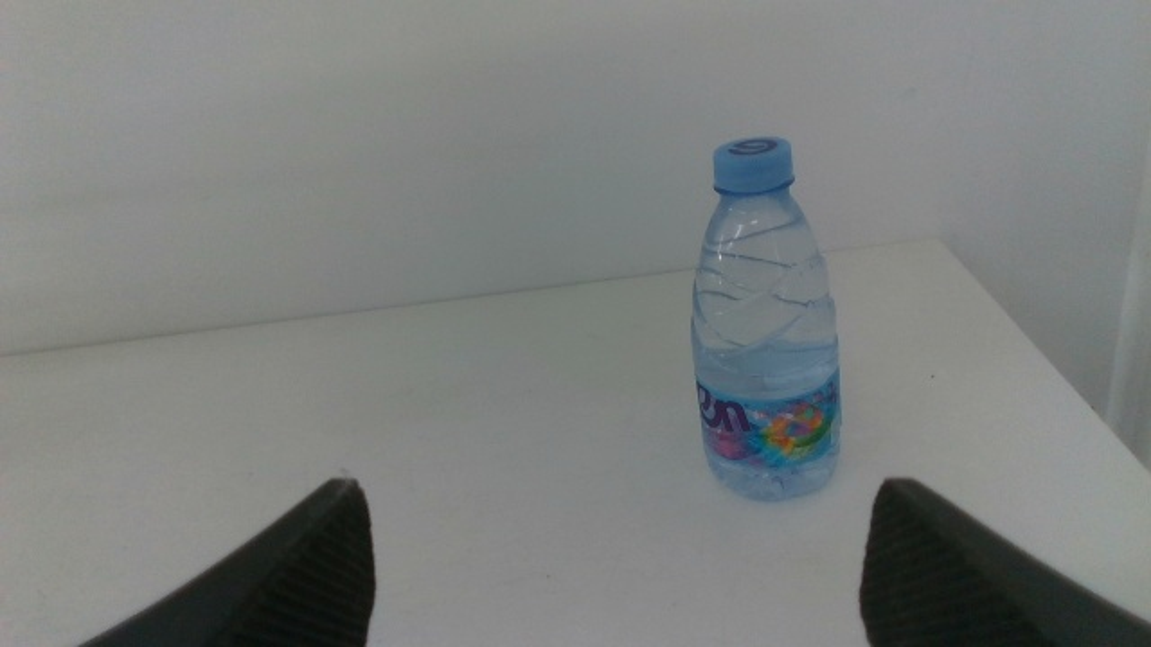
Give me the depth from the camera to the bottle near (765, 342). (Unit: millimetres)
About 334 mm
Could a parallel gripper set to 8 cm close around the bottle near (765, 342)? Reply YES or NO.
YES
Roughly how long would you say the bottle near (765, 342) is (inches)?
About 6.3 in
